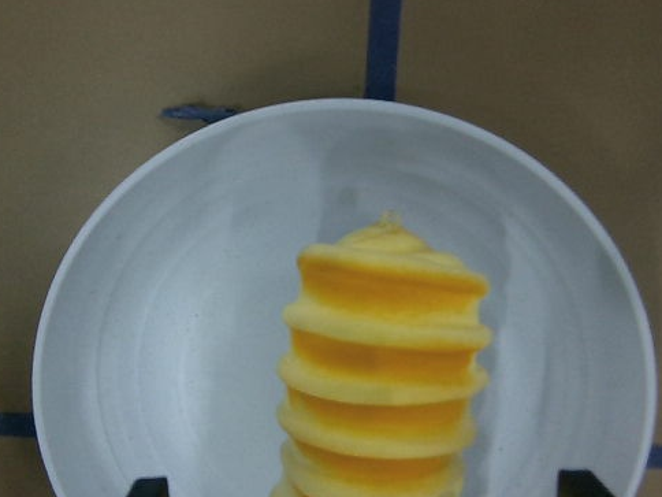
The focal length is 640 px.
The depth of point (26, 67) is twenty-one centimetres.
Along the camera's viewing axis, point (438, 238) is twenty-two centimetres out.
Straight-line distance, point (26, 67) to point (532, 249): eighteen centimetres.
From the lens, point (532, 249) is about twenty-one centimetres away.
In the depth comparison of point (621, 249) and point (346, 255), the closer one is point (346, 255).
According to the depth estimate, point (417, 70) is twenty-one centimetres from the camera.
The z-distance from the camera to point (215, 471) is twenty-four centimetres.
